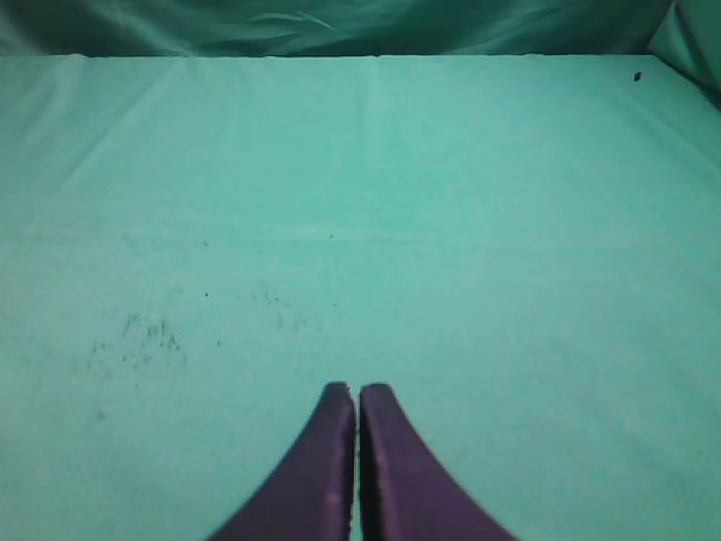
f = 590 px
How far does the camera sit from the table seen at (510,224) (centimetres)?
40 centimetres

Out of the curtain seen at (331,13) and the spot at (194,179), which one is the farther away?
the curtain seen at (331,13)

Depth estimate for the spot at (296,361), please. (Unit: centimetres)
31 centimetres

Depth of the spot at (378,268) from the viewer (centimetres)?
37 centimetres

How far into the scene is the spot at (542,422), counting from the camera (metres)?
0.28 metres

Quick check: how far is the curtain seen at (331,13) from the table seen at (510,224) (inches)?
16 inches

